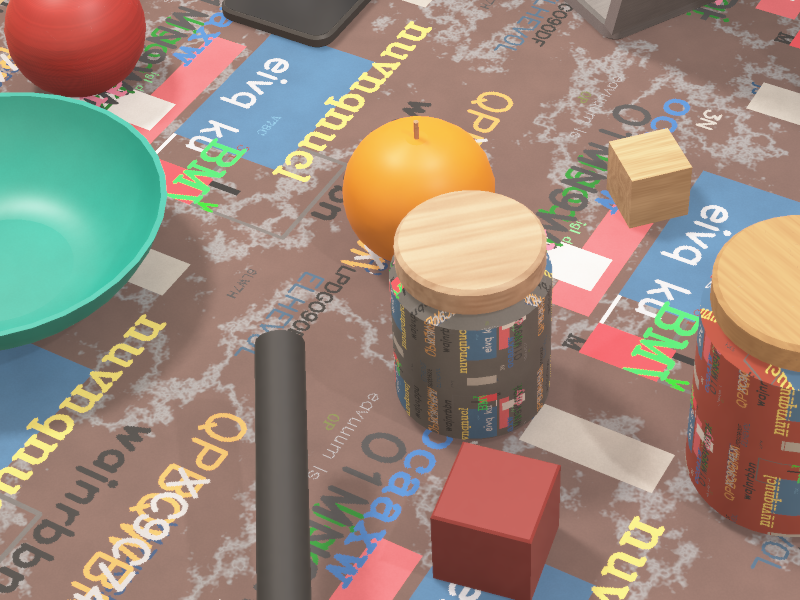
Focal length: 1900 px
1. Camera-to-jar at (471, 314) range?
808 millimeters
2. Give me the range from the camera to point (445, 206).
834 millimeters
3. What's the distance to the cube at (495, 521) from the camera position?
779 millimeters
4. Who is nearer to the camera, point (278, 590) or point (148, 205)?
Point (278, 590)
